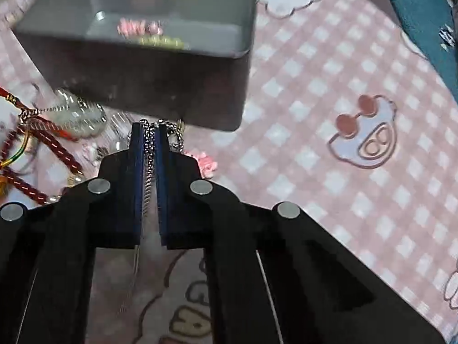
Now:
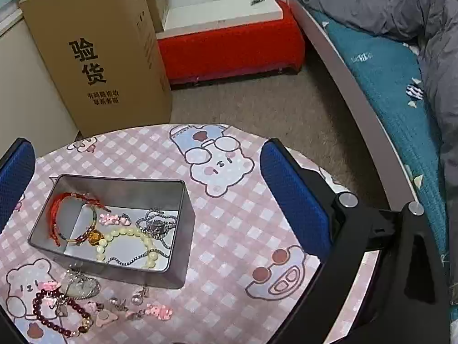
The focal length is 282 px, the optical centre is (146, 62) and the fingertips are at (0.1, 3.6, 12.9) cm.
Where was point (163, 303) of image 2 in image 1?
[204, 151]
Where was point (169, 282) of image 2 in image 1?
[219, 115]
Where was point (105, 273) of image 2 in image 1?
[119, 99]
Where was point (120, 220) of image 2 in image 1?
[149, 28]
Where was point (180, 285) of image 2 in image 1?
[234, 125]
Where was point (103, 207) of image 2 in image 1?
[126, 14]
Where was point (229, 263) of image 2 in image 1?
[305, 101]
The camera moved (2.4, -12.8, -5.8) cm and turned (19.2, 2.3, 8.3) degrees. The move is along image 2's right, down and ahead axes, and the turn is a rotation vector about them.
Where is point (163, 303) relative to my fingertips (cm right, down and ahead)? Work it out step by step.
Match in image 1: (204, 151)
Lens distortion: large, but it mostly cancels out here
Corrected for the turn = (204, 151) rotated by (-19.2, -2.3, -8.3) degrees = (224, 259)
Parallax in x = 224 - 163 = 61 px
Pixels from centre = 224 - 146 = 78 px
Depth = (focal length * move right - pixels from centre * move ahead) / parallax = (282 * 2.4 - 78 * (-5.8)) / 61 = (676.8 - (-452.4)) / 61 = 1129.2 / 61 = 18.5 cm
Right of the camera: about 1.5 cm
Down from the camera: about 21.9 cm
From the fingertips = (right, down, depth) - fingertips = (1.5, 21.9, 18.5) - (0.1, 3.6, 12.9) = (1.4, 18.3, 5.6) cm
Between the fingers? no
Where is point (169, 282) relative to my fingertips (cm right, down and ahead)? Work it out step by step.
Match in image 1: (219, 115)
Lens distortion: too large to triangulate
Estimated depth: about 18.7 cm
Right of the camera: about 2.0 cm
Down from the camera: about 19.0 cm
From the fingertips = (right, down, depth) - fingertips = (2.0, 19.0, 18.7) - (0.1, 3.6, 12.9) = (1.9, 15.4, 5.8) cm
Between the fingers? no
